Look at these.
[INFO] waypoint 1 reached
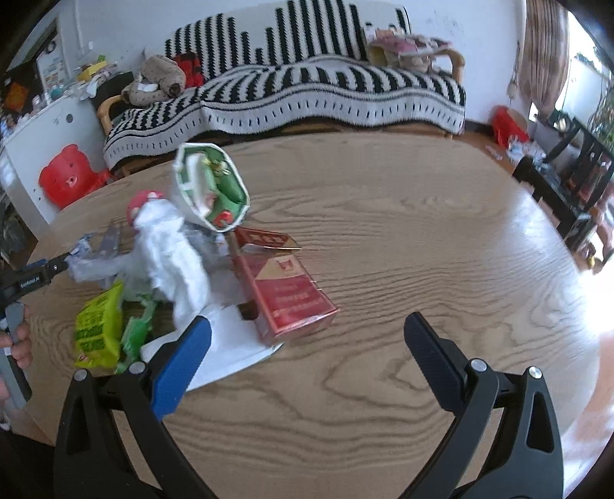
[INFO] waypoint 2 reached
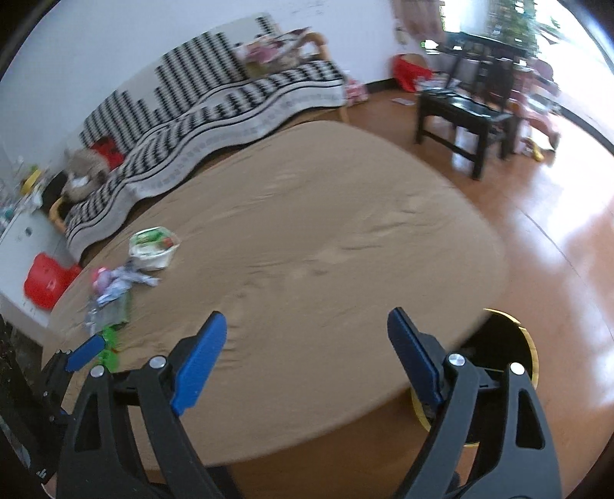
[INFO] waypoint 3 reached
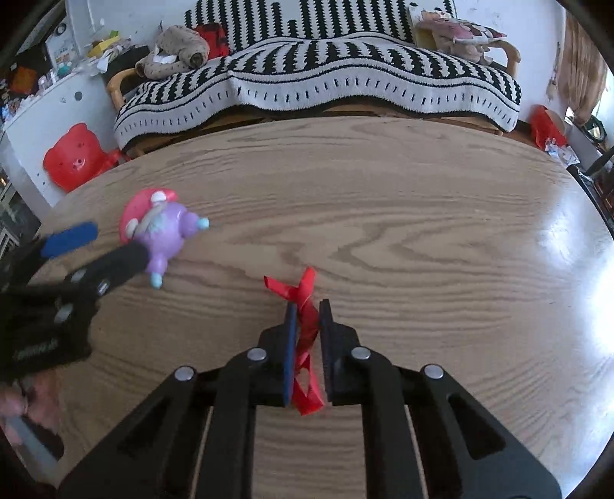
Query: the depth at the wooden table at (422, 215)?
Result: It's about 0.163 m away.
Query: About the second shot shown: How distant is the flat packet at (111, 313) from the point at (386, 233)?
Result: Just about 0.445 m.
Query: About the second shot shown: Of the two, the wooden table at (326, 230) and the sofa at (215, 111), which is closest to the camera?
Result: The wooden table, I think.
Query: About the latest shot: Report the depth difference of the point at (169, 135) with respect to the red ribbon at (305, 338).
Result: Roughly 0.603 m.
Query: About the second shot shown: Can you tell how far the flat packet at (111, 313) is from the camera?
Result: I'd estimate 0.289 m.
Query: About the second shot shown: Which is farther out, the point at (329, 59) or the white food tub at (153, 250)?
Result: I'd go with the point at (329, 59).
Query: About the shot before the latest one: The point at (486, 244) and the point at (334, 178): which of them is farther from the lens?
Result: The point at (334, 178) is the more distant one.
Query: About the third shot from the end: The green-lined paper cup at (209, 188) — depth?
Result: About 0.195 m from the camera.
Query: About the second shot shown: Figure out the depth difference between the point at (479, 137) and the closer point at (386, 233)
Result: Approximately 0.440 m.
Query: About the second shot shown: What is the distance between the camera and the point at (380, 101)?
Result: Depth: 1.511 m.
